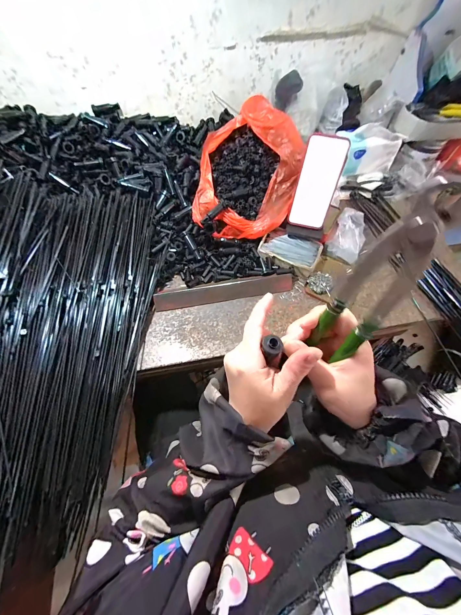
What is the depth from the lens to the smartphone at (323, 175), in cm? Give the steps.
Edge pixels: (331, 136), (306, 228)
Actual size across the line of sight: about 19.1 cm
Apparent size = sqrt((331 - 306)^2 + (228 - 136)^2) = 95 px
Focal length: about 240 px
Distance from the camera = focal length * actual size / apparent size = 240 * 19.1 / 95 = 48.3 cm
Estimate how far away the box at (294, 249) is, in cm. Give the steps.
Edge pixels: (263, 238), (318, 262)
Actual size across the line of sight: about 13.3 cm
Apparent size = sqrt((318 - 263)^2 + (262 - 238)^2) = 60 px
Distance from the camera = focal length * actual size / apparent size = 240 * 13.3 / 60 = 53.2 cm
